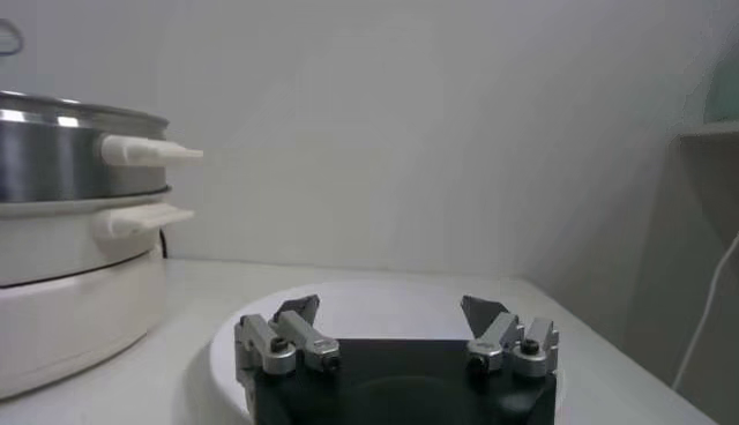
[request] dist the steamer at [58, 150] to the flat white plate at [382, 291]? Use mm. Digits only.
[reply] 377
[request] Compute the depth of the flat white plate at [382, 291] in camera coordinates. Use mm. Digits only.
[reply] 518
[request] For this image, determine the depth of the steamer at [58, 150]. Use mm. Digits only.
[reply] 271
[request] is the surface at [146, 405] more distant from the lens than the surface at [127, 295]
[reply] no
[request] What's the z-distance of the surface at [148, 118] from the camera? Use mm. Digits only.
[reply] 345
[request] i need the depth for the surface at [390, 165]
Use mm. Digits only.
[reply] 656
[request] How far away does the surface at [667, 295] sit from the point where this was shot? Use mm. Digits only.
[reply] 706
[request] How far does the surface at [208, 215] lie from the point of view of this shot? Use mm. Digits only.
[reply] 662
